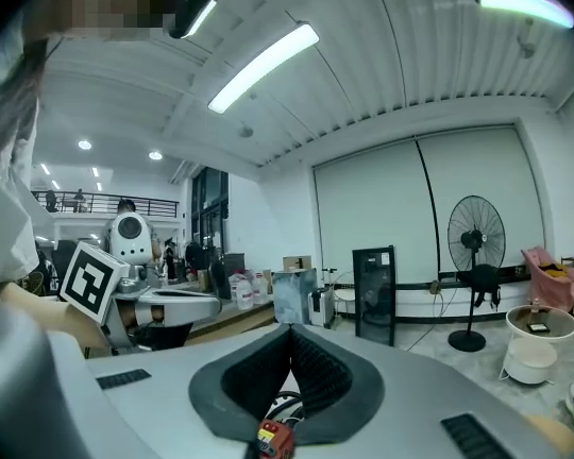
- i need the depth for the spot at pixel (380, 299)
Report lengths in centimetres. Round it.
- 128 cm
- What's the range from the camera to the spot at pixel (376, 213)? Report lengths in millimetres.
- 2281 mm
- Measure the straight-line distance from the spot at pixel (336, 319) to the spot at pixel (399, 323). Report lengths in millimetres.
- 915 mm
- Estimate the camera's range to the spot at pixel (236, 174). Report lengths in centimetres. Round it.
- 303 cm
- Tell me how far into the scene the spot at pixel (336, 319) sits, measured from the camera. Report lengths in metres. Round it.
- 2.12 m
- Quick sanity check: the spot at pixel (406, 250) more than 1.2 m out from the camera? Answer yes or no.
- yes
